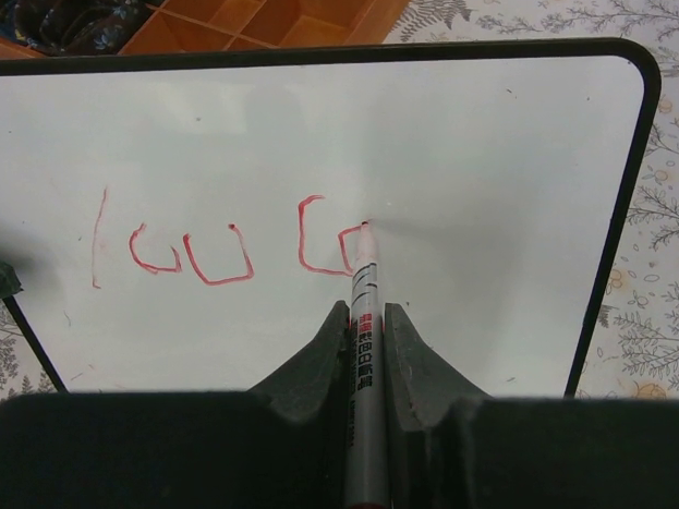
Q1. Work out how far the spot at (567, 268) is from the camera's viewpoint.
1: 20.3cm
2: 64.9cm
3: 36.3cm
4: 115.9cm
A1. 1

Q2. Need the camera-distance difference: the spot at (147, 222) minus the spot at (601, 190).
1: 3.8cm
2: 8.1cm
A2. 1

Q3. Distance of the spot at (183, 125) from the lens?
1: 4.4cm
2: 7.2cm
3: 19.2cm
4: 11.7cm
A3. 3

